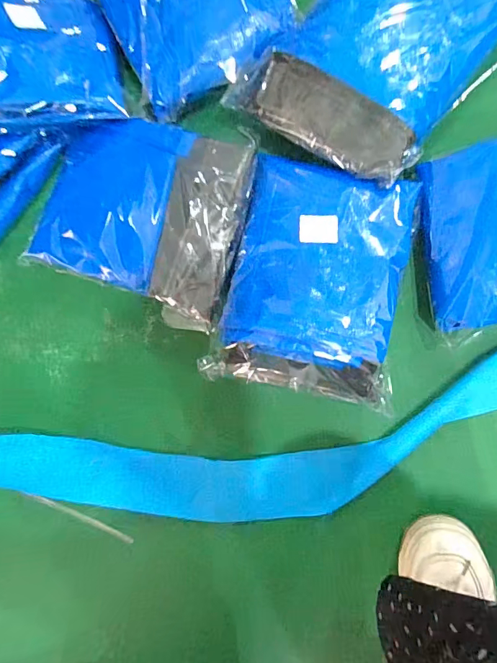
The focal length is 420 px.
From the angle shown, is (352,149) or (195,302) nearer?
(352,149)

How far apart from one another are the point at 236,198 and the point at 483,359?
0.331 m

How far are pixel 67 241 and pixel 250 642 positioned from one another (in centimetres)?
56.4

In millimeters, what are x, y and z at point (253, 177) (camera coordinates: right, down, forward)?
(8, -171, 475)

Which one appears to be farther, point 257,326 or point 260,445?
point 260,445

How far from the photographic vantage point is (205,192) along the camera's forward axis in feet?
1.544

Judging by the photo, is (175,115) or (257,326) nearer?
(257,326)

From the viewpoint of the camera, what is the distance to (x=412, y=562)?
44.3 centimetres

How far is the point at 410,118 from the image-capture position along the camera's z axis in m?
0.424

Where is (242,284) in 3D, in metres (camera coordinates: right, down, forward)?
(-0.004, -0.049, 0.454)

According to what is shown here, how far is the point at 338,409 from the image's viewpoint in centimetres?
49.9

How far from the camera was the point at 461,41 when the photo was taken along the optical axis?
0.412 m

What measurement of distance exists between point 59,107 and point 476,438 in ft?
1.979

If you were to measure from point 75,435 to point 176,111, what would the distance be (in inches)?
16.98

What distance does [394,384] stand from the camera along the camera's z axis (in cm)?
48.6

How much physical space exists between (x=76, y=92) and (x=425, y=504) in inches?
24.51

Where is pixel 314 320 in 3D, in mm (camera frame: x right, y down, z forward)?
(68, -10, 414)

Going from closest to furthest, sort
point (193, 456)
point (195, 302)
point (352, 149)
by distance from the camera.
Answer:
point (352, 149), point (195, 302), point (193, 456)

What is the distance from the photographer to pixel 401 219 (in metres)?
0.432

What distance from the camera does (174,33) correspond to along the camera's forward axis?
49.6cm

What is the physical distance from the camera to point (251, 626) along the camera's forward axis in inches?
21.68

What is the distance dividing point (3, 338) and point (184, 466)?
0.325m

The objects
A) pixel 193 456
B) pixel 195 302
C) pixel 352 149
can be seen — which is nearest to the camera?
pixel 352 149
